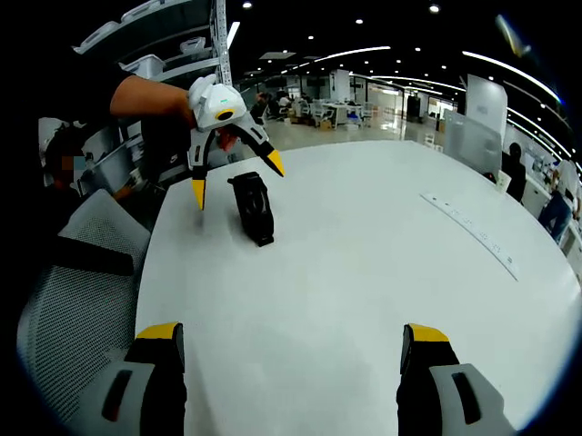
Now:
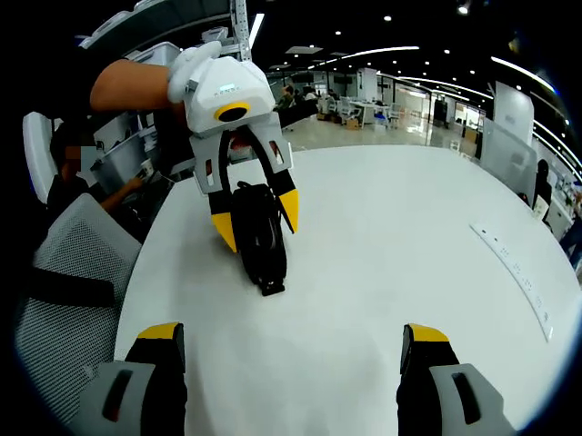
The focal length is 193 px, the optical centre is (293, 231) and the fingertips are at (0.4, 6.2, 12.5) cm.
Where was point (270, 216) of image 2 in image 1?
[261, 187]
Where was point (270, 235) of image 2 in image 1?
[261, 202]
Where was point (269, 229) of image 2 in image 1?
[260, 196]
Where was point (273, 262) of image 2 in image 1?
[265, 225]
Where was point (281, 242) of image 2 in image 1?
[269, 208]
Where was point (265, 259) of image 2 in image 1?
[258, 221]
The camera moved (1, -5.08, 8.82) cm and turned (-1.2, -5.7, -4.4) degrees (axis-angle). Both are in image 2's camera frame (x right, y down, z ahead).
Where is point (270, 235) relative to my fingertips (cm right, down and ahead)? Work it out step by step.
Same point in image 1: (261, 202)
Lens distortion: small
Corrected for the turn = (261, 202) rotated by (1.2, 5.7, 4.4) degrees = (283, 197)
Parallax in y = 197 - 235 = -38 px
Pixels from centre = 197 - 231 = -34 px
Depth = (focal length * move down - pixels from centre * move ahead) / parallax = (193 * (-5.08) - (-34) * 8.82) / (-38) = (-980.44 - (-299.88)) / (-38) = -680.56 / (-38) = 17.9 cm
Right of the camera = (x - centre x) * depth / focal length = (270 - 293) * 17.9 / 193 = -2.1 cm
Down from the camera = (y - centre y) * depth / focal length = (235 - 231) * 17.9 / 193 = 0.4 cm
From the fingertips = (right, down, depth) - fingertips = (-2.1, 0.4, 17.9) - (0.4, 6.2, 12.5) = (-2.5, -5.8, 5.4) cm
Between the fingers? no
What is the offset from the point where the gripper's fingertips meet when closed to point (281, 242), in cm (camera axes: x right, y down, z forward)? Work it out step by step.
Same point in image 1: (269, 208)
Lens distortion: small
Corrected for the turn = (269, 208) rotated by (1.2, 5.7, 4.4) degrees = (290, 203)
Parallax in y = 203 - 242 = -39 px
Pixels from centre = 203 - 231 = -28 px
Depth = (focal length * move down - pixels from centre * move ahead) / parallax = (193 * (-5.08) - (-28) * 8.82) / (-39) = (-980.44 - (-246.96)) / (-39) = -733.48 / (-39) = 18.8 cm
Right of the camera = (x - centre x) * depth / focal length = (281 - 293) * 18.8 / 193 = -1.2 cm
Down from the camera = (y - centre y) * depth / focal length = (242 - 231) * 18.8 / 193 = 1.1 cm
From the fingertips = (right, down, depth) - fingertips = (-1.2, 1.1, 18.8) - (0.4, 6.2, 12.5) = (-1.6, -5.1, 6.3) cm
Between the fingers? no
